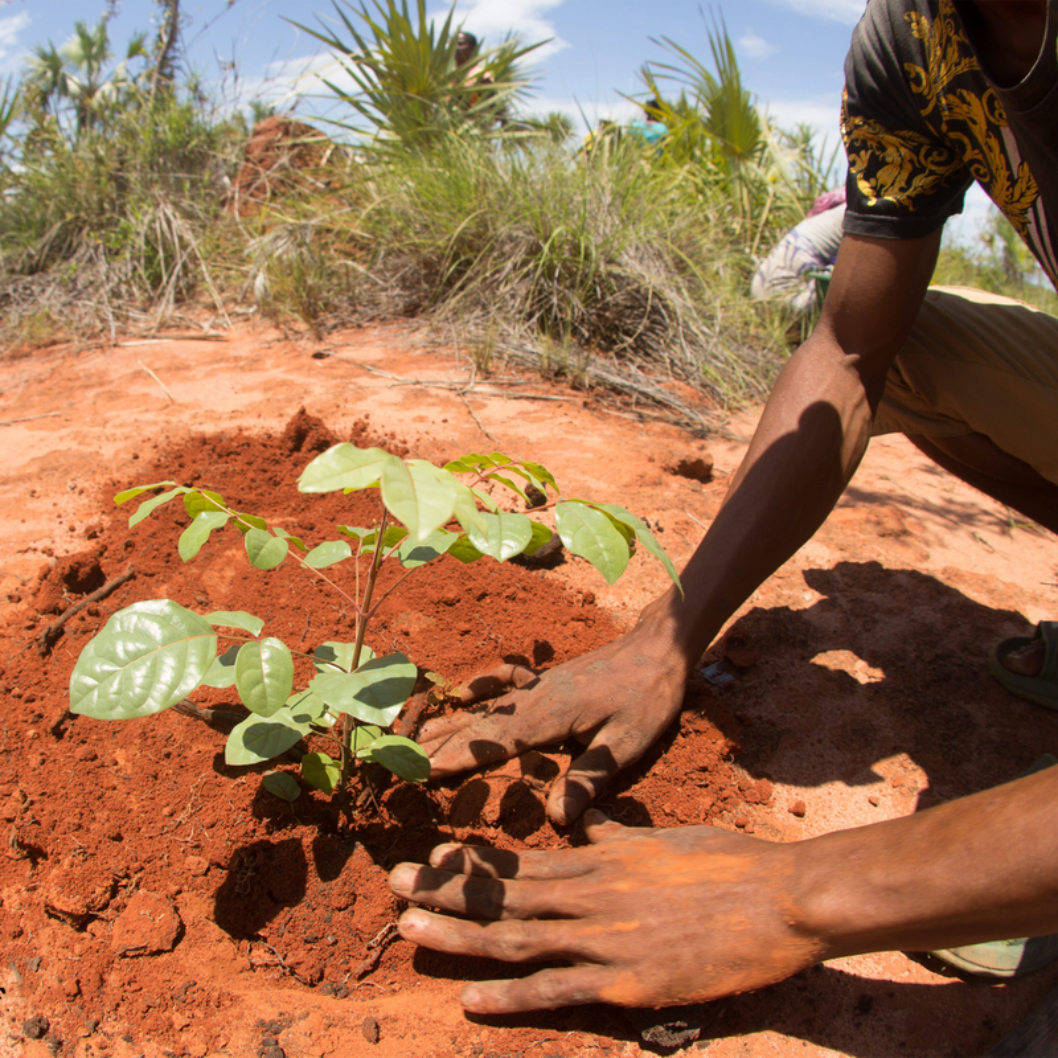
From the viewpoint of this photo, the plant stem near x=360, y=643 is 19.7 inches away.
